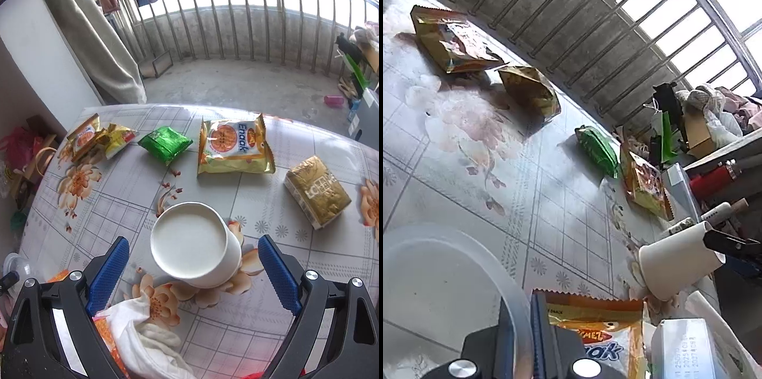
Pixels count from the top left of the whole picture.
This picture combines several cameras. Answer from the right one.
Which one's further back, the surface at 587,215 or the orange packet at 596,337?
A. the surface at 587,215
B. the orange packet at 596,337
A
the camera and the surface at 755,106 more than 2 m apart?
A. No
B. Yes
A
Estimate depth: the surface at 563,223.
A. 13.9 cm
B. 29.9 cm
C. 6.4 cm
B
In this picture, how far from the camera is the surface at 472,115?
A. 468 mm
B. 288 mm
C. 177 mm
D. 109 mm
B
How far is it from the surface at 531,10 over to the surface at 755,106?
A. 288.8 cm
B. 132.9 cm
B
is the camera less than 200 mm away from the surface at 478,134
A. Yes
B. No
B
